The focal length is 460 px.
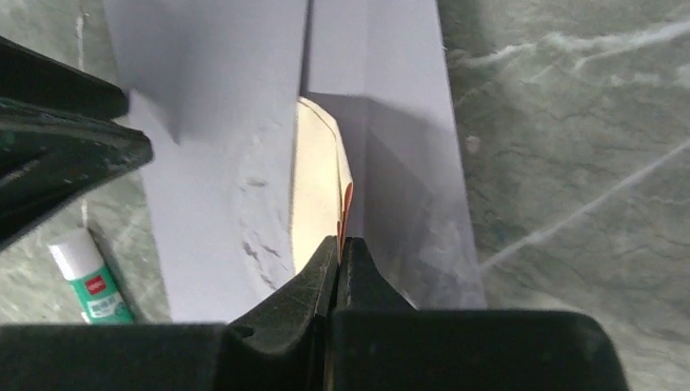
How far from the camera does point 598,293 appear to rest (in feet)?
0.44

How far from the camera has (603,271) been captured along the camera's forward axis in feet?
0.43

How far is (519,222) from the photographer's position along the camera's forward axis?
136mm

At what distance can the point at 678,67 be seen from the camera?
101mm

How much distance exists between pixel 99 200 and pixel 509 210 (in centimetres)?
20.2

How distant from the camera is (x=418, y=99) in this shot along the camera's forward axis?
13.3cm

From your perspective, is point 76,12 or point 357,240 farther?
point 76,12

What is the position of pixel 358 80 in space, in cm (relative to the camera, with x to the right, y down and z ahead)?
(0.4, -3.5, 13.9)

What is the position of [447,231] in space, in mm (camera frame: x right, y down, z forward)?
(33, 11, 146)

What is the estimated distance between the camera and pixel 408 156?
0.14 meters

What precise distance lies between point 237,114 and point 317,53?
4.3 cm

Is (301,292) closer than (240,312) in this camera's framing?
Yes

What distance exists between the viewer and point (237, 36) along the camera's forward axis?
15.4 cm

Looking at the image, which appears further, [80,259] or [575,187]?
[80,259]

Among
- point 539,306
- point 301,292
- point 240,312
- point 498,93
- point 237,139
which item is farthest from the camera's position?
point 240,312

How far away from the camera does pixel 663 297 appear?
125mm

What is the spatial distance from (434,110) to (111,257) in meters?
0.21

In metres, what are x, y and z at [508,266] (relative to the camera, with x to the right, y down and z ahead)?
(0.052, 0.022, 0.144)

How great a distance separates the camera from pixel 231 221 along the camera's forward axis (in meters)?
0.19

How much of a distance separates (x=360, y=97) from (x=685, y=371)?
0.13 metres

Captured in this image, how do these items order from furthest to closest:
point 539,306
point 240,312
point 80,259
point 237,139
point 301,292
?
point 80,259 > point 240,312 > point 237,139 > point 539,306 > point 301,292

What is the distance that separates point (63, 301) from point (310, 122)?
0.843 feet

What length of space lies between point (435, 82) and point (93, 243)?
0.21m
